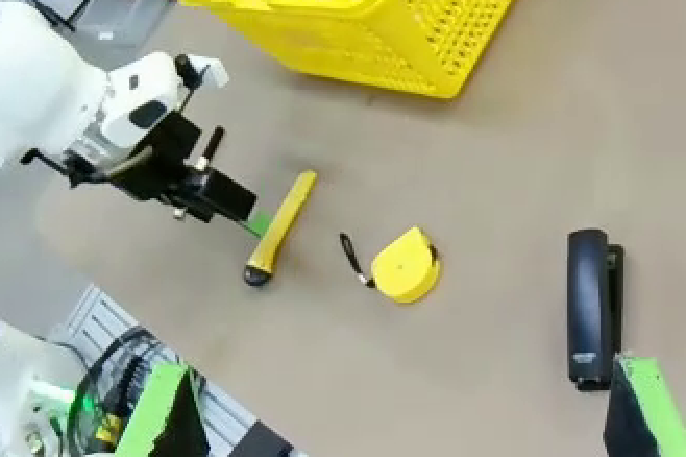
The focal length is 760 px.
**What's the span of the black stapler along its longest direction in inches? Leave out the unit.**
4.7

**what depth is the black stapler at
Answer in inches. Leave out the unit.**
20.7

